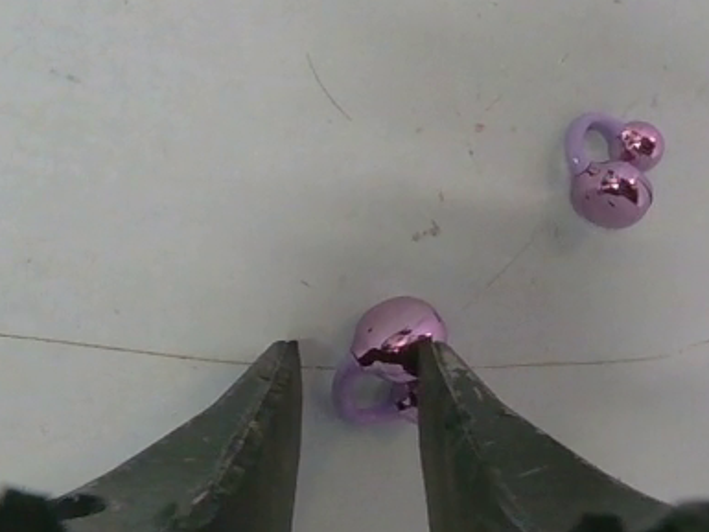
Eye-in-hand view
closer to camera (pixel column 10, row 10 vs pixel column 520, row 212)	Pixel column 10, row 10.
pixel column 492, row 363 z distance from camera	186 mm.
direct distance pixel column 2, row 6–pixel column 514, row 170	111 mm.
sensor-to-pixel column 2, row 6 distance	113 mm.
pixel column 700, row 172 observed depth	226 mm.
